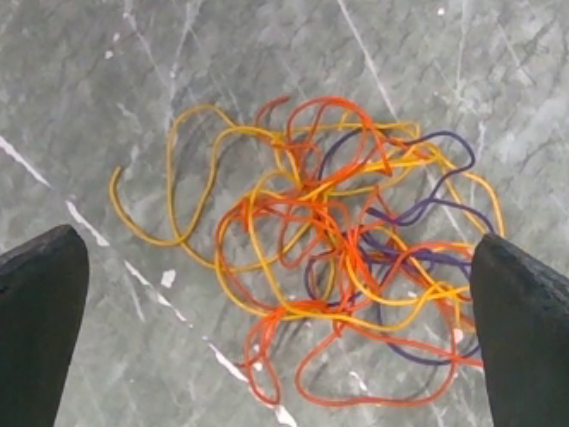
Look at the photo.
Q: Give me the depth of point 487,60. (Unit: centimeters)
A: It's 39 centimeters away.
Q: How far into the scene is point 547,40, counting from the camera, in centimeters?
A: I'd say 39 centimeters.
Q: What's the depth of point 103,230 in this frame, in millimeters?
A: The depth is 367 millimeters.
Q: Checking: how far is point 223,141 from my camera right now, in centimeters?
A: Somewhere near 38 centimeters.
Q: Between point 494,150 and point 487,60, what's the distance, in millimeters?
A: They're about 50 millimeters apart.
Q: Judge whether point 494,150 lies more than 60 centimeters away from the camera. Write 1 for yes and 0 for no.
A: 0
